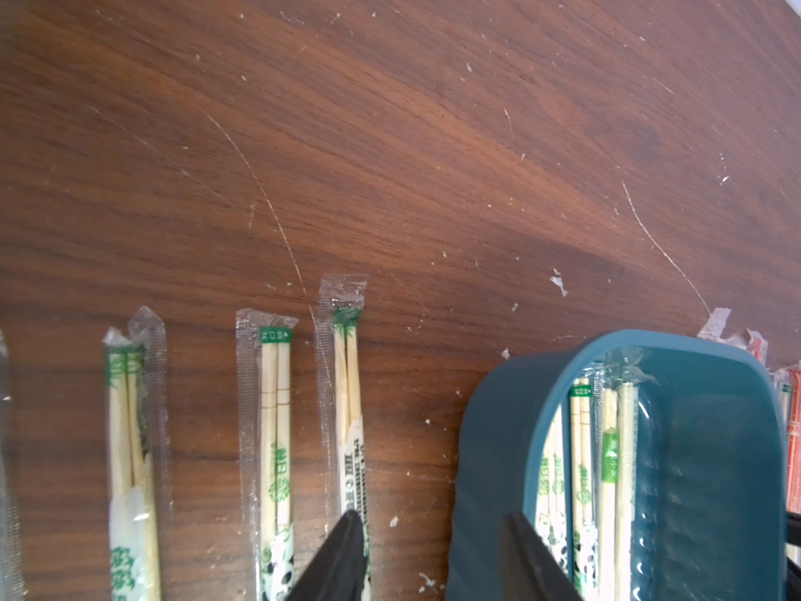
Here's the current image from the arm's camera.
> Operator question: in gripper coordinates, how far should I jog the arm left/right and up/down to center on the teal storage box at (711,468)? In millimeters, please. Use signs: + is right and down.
161, 67
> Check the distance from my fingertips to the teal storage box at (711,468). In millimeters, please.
189
